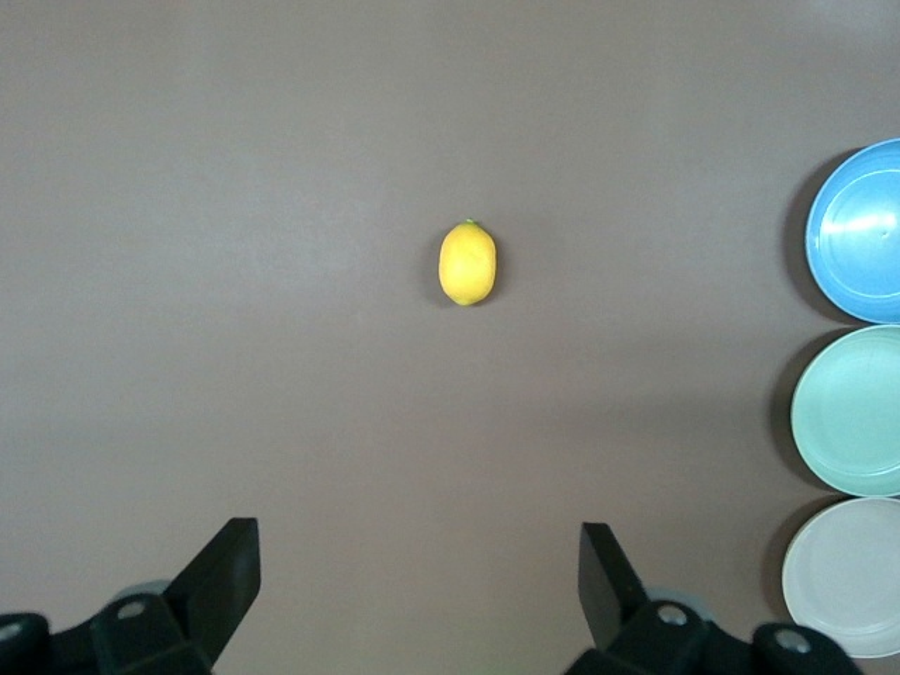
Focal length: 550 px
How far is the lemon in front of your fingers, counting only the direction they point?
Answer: 41.0 cm
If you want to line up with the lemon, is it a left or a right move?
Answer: Right
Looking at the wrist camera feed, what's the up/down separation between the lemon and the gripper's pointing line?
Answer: 10.2 cm up
